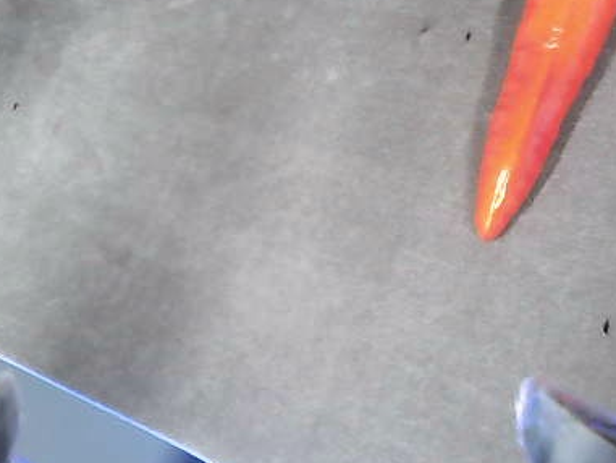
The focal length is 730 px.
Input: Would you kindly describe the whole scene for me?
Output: A shiny orange-red object, which looks like a carrot or a pepper, reaches in from the top right over a plain grey surface with a few small dark specks. The edge of the grey surface shows at the bottom left, with a bluish area beyond it. Parts of what seem to be the gripper's fingers are visible at the bottom corners.
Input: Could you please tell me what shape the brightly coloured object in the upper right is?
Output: It is long and tapered, narrowing to a rounded tip.
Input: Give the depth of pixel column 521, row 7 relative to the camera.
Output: 0.387 metres
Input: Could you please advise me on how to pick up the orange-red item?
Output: Grip it gently across its narrow width.
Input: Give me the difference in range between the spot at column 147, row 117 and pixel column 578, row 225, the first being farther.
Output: 0.106 metres
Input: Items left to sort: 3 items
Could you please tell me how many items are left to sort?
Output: There are 3 items left to sort.
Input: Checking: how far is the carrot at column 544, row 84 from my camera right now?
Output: 0.338 metres
